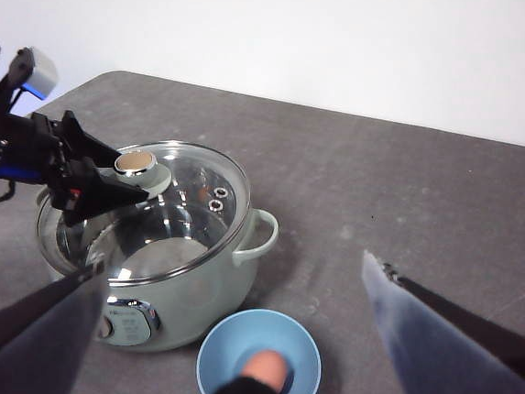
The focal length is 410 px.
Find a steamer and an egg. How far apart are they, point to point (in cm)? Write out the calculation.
Steamer: at (214, 285), depth ≈ 42.1 cm
Egg: at (264, 367), depth ≈ 40.8 cm
Difference across the image ≈ 9.2 cm
Depth difference = 42.1 − 40.8 = 1.3 cm
Distance = √(difference across the image² + depth difference²) = √(9.2² + 1.3²) = 9.3 cm
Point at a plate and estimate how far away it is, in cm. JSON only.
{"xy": [214, 348], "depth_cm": 42.5}
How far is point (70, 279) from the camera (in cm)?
10.9
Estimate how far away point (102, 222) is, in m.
0.517
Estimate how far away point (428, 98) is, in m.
0.757
